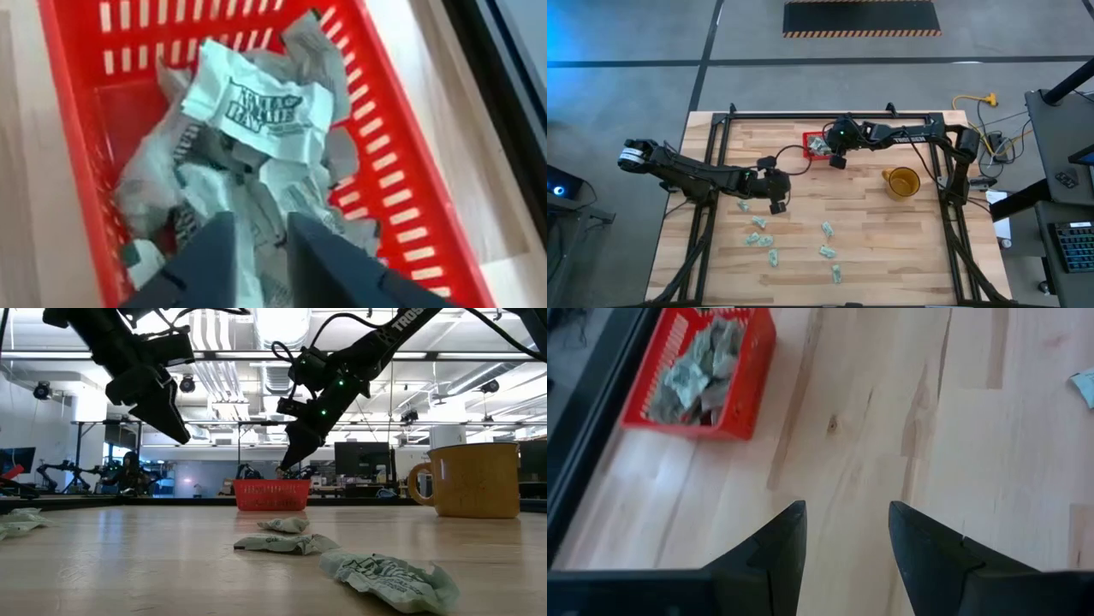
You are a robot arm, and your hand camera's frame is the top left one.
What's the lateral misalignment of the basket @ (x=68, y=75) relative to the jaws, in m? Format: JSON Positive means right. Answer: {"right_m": -0.058}
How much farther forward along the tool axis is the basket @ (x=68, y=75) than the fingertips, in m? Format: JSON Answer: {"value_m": 0.042}
